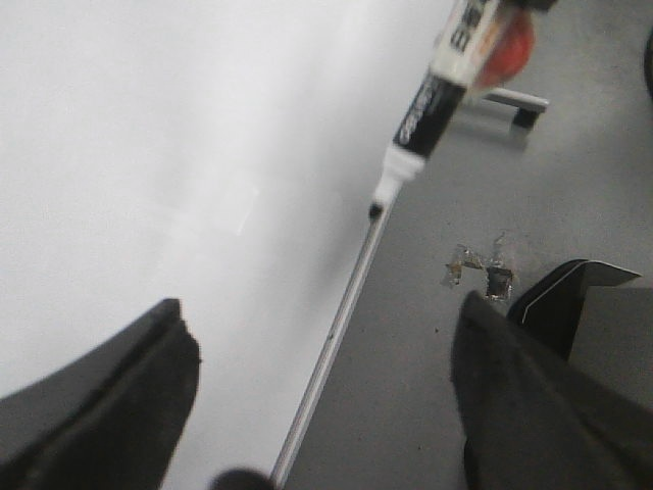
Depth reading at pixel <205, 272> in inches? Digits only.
12.8
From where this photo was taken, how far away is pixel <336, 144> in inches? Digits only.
15.4
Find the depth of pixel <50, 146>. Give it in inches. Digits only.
10.1
